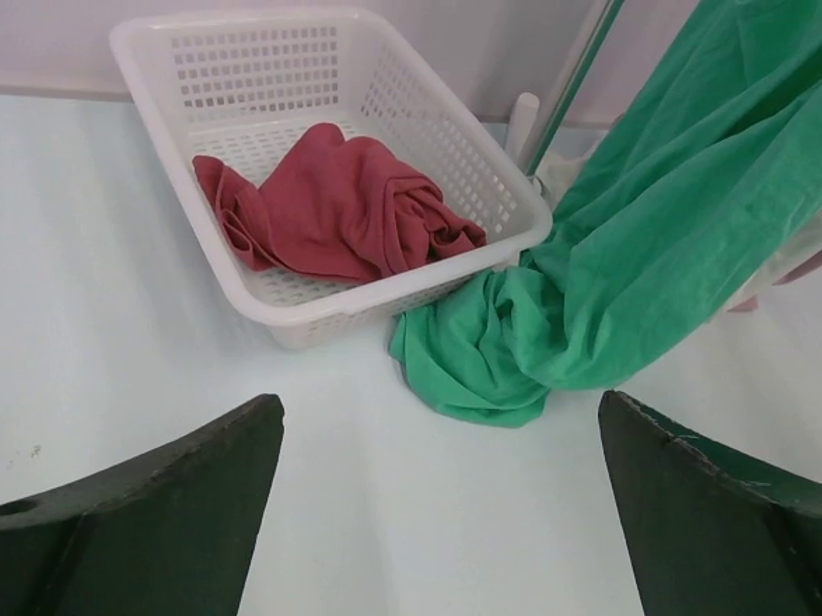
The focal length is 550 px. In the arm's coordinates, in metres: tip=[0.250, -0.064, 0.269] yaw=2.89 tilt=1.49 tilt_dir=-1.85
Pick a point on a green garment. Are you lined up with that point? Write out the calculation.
Green garment: pixel (759, 112)
Spot straight below the gripper: (353, 588)
Error right in the picture ≈ 0.201 m
Error up in the picture ≈ 0.227 m
Picture right, in the arm's axes = (cos(yaw), sin(yaw)) = (cos(2.89), sin(2.89)) = (-0.969, 0.249)
Picture up, in the arm's axes = (-sin(yaw), cos(yaw)) = (-0.249, -0.969)
Move = error right × picture right + error up × picture up = 0.201 × (-0.969, 0.249) + 0.227 × (-0.249, -0.969) = (-0.251, -0.170) m
New position = tip + move = (0.250, -0.064) + (-0.251, -0.170) = (-0.001, -0.234) m
Distance to move = √((-0.251)² + (-0.170)²) = 0.303 m
Lined up (within 0.02 m)? 0.303 ≥ 0.02, so no
